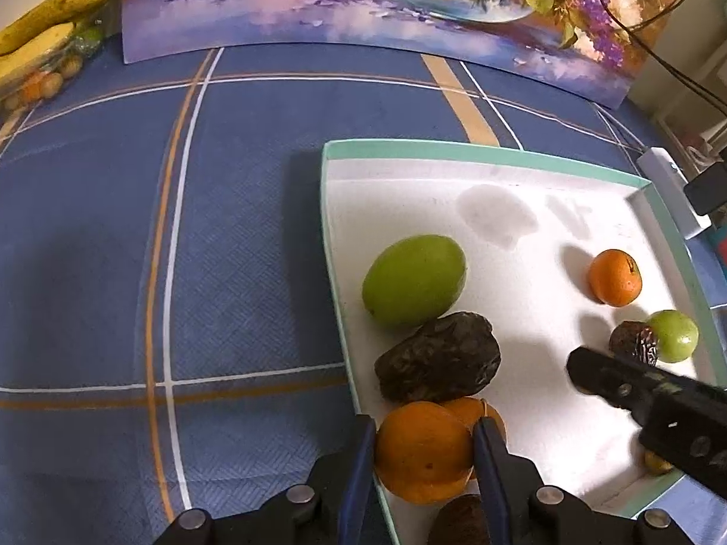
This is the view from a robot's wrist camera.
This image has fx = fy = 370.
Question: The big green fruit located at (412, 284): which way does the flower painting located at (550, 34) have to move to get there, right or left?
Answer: left

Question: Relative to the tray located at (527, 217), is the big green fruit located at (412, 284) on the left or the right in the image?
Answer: left

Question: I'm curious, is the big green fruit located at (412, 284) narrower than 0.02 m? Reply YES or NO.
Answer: NO

